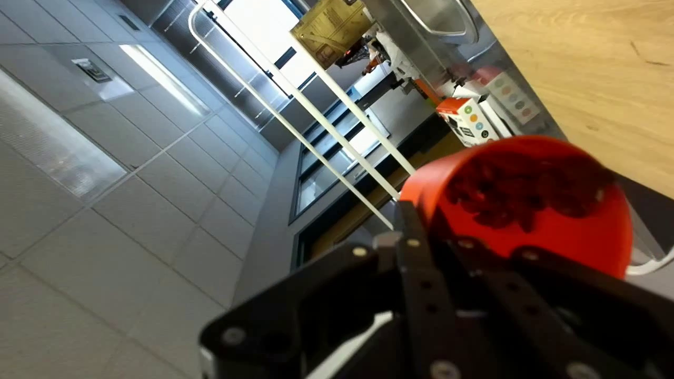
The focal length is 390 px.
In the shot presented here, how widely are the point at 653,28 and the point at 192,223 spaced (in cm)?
344.7

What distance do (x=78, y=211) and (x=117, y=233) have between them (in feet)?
0.891

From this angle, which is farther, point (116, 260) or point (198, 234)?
point (198, 234)

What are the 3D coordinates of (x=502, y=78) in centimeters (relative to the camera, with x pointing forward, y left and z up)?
(88.0, -36.9, 25.7)

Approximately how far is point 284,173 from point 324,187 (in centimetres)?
100.8

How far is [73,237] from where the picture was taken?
236.5cm

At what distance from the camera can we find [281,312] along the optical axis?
0.306ft

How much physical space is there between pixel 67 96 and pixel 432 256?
12.309ft

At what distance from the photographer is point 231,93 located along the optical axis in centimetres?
620.3

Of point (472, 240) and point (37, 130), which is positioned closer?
point (472, 240)

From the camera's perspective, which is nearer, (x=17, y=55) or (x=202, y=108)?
(x=17, y=55)

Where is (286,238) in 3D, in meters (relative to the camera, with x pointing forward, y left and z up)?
(3.955, 0.553, -0.484)

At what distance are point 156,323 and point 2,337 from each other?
81.2 centimetres

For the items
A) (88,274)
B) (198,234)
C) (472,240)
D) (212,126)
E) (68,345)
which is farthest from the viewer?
(212,126)

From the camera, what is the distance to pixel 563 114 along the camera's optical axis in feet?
2.208

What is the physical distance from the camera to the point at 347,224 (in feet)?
13.233

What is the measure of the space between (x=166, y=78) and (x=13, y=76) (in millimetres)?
1984

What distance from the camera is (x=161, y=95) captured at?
4.310 meters

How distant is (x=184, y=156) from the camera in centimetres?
393.3

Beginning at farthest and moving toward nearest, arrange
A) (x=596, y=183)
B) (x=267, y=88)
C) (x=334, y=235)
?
1. (x=267, y=88)
2. (x=334, y=235)
3. (x=596, y=183)

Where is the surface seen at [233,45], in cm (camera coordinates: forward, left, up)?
(565.6, 156.1, 213.2)

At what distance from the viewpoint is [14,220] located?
213.5 centimetres

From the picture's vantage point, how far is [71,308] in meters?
2.107
